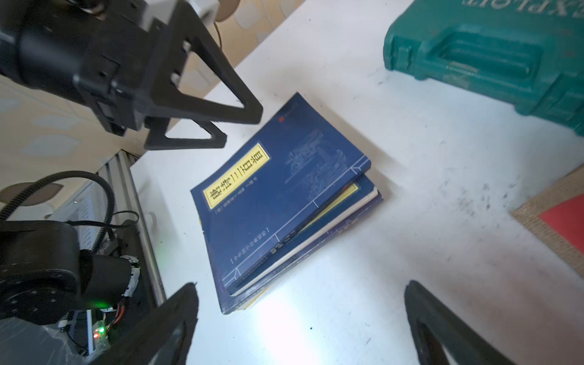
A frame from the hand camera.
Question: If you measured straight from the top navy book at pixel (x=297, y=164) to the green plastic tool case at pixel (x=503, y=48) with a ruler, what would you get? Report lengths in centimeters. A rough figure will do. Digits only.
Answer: 24

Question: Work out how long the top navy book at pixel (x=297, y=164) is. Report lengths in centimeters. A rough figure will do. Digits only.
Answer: 19

